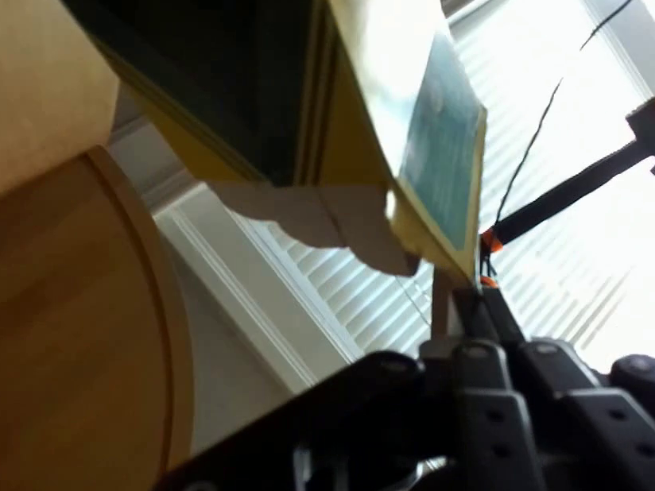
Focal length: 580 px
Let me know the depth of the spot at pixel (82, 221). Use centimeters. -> Approximately 56.1 centimeters
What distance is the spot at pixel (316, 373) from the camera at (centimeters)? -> Approximately 70.8 centimeters
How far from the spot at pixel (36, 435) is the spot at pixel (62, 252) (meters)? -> Approximately 0.162 meters
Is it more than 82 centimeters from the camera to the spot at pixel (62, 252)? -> No
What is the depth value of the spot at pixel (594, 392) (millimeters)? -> Approximately 100 millimeters
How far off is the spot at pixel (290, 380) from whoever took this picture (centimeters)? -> Approximately 68.9 centimeters
